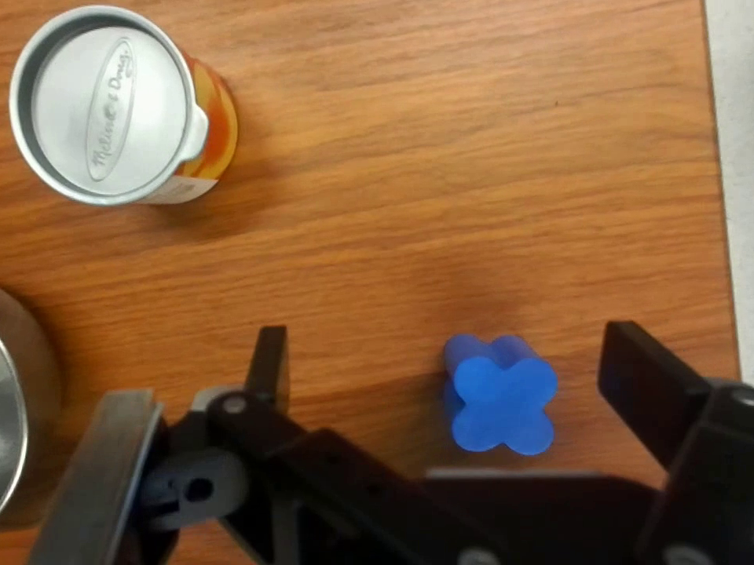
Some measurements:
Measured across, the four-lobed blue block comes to 4.0 cm.
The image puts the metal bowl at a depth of 22.9 cm.
